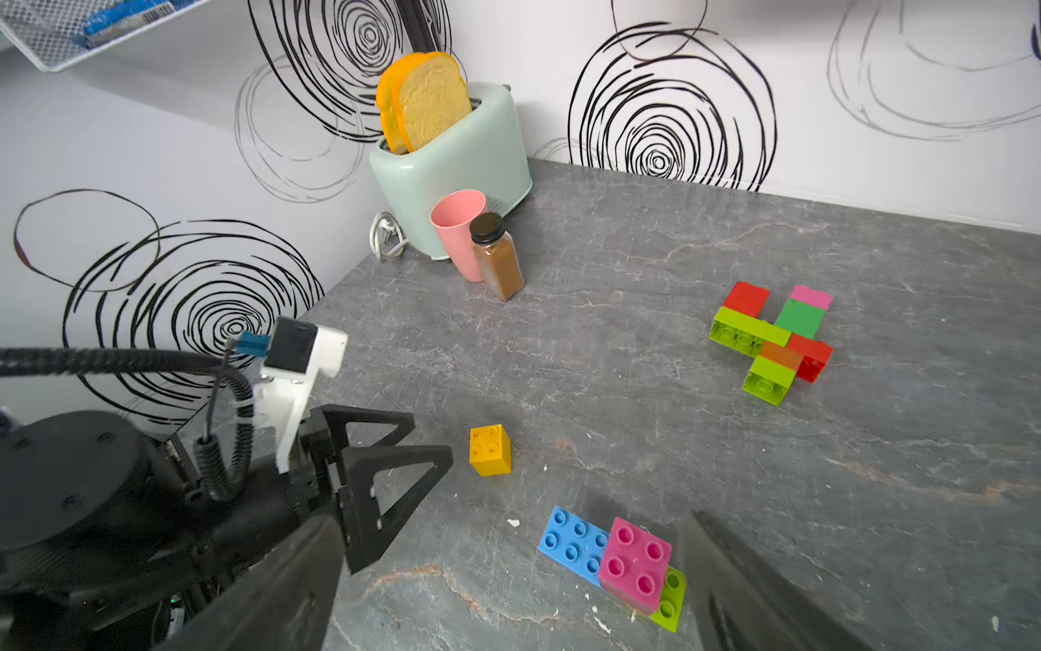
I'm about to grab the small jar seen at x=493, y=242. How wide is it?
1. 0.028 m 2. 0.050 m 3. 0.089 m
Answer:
2. 0.050 m
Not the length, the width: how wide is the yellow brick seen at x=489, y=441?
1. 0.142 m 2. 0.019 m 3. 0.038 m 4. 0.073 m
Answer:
3. 0.038 m
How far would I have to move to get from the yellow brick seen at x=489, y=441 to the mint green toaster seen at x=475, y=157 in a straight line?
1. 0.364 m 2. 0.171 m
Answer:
1. 0.364 m
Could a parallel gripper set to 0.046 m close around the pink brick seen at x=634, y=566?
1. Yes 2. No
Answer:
1. Yes
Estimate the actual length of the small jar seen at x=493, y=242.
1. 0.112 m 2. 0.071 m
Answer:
1. 0.112 m
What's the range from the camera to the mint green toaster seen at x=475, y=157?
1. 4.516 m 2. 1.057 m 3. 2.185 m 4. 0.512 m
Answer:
4. 0.512 m
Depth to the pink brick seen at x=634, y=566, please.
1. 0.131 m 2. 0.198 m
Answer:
2. 0.198 m
